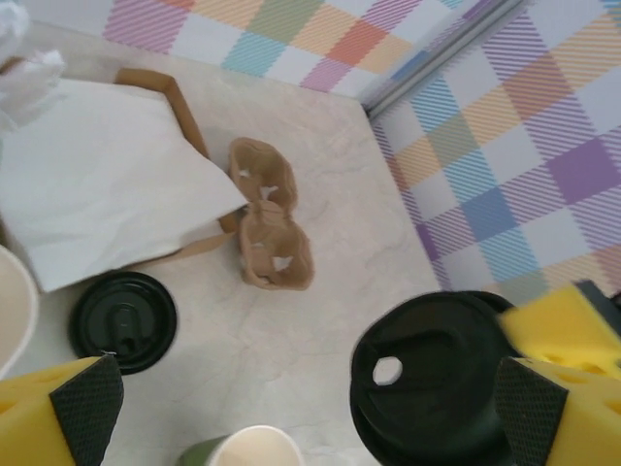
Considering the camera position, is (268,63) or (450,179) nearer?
(268,63)

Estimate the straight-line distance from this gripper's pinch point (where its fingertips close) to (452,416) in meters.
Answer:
0.077

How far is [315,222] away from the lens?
60.6 cm

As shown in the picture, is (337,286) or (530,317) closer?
(530,317)

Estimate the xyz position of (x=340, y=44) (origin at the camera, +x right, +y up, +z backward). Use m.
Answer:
(0.061, 0.331, -0.661)

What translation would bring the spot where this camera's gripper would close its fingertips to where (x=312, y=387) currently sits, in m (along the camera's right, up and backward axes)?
(0.009, -0.158, -0.384)

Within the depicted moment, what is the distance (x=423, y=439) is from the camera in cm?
14.1

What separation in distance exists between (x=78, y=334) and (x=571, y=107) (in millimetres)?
799

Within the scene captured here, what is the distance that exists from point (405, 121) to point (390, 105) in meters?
0.051

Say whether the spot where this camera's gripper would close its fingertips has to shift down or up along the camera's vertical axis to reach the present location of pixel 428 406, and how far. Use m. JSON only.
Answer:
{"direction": "down", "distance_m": 0.031}

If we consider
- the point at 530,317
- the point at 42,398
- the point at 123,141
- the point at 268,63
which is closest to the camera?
the point at 42,398

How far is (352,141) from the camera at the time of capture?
779mm

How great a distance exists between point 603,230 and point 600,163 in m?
0.114

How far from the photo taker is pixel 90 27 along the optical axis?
0.461 metres

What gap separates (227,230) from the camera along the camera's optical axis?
43.8 centimetres

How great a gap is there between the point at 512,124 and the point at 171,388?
733mm

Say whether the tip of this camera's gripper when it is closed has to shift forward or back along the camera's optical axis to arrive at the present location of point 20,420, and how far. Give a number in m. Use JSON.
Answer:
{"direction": "back", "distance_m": 0.029}

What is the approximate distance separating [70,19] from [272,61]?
29.8 centimetres

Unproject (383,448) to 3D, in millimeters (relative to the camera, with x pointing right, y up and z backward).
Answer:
(33, -89, -157)

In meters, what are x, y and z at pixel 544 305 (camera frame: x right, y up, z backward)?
(0.095, -0.028, -0.149)

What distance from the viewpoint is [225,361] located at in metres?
0.419

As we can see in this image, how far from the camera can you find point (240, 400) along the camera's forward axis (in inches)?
16.17

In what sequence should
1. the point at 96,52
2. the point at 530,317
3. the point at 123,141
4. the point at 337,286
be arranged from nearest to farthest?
the point at 530,317 → the point at 123,141 → the point at 96,52 → the point at 337,286

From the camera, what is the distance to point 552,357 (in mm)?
137

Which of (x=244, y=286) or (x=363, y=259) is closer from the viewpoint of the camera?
(x=244, y=286)

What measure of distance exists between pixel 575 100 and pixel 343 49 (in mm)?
414

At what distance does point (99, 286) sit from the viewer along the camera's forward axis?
12.87 inches
